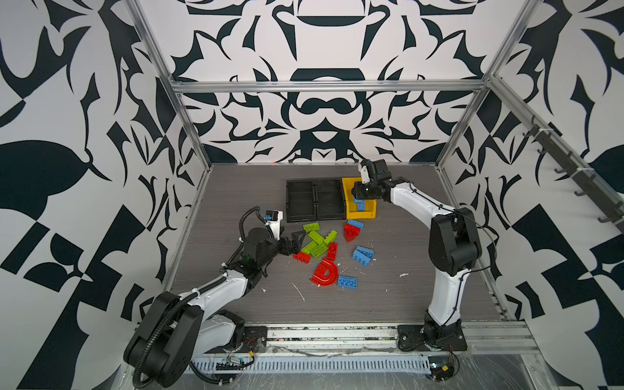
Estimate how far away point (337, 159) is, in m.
1.27
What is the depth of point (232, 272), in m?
0.62
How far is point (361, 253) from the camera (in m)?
0.92
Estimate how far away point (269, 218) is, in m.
0.76
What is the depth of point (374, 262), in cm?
92.3
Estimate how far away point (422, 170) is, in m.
1.27
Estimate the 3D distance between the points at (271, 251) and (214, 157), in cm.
73.4
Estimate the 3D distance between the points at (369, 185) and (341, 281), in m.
0.35
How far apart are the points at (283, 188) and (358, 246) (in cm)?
38.5
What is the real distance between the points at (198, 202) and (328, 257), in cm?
65.4
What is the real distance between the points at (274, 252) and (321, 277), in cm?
22.9
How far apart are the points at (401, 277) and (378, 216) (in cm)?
25.8
